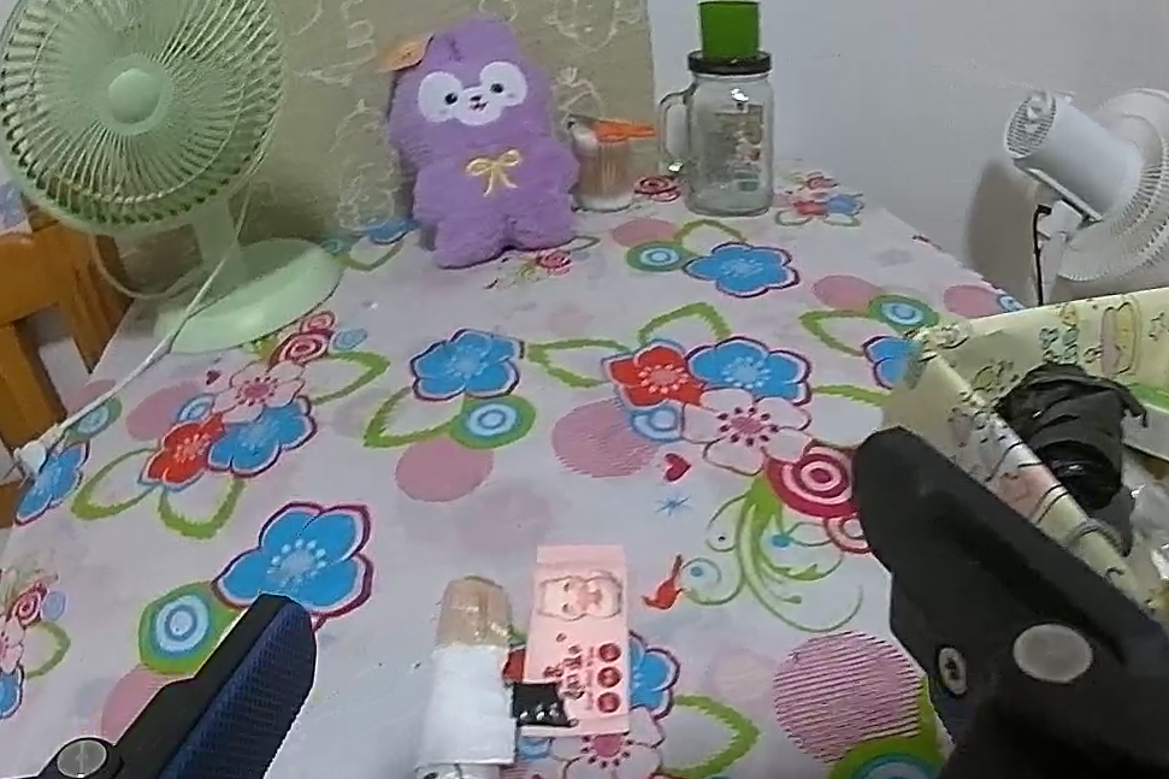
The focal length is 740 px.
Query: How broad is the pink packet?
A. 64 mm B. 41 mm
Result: B
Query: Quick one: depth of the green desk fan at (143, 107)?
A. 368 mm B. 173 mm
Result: A
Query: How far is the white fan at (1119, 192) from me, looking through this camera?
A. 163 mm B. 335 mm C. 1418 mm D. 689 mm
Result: D
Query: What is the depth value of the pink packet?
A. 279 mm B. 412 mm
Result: A
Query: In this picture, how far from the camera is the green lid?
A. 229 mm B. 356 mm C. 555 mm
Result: C
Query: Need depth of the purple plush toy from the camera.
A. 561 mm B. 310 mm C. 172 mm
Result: A
